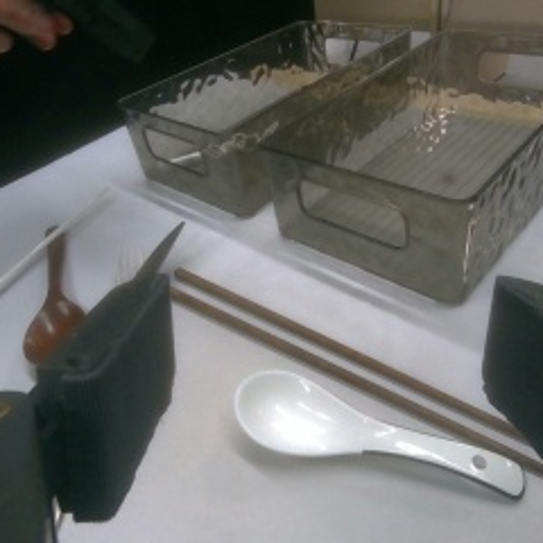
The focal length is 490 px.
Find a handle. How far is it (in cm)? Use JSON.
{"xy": [462, 458], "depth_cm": 21.4}
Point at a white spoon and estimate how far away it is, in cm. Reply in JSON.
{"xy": [297, 419], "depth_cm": 24.8}
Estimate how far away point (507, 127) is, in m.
0.45
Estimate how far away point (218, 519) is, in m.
0.22
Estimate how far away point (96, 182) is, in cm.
49.9
